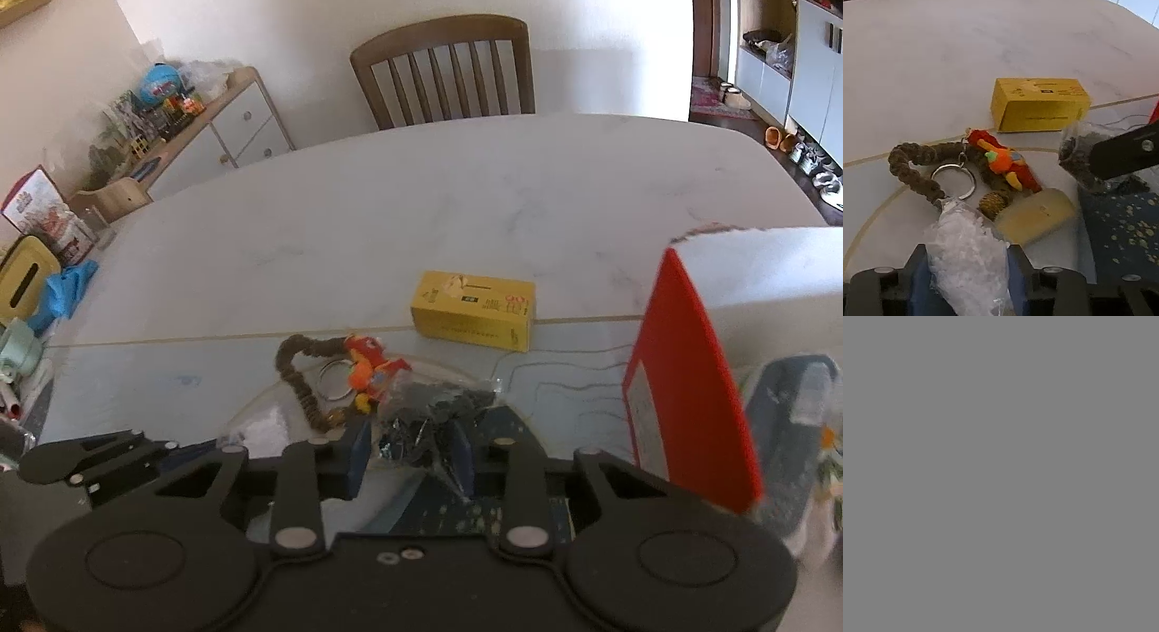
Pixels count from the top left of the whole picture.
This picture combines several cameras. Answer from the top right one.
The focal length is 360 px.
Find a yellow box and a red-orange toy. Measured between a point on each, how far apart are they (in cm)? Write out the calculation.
Yellow box: pixel (1042, 103), depth ≈ 24.9 cm
Red-orange toy: pixel (1000, 160), depth ≈ 21.2 cm
Gap in the image plane ≈ 5.3 cm
Depth gap = 24.9 − 21.2 = 3.7 cm
Total distance = √(gap in the image plane² + depth gap²) = √(5.3² + 3.7²) = 6.5 cm
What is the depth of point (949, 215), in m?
0.17
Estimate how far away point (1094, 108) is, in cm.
30.7
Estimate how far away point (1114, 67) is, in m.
0.37
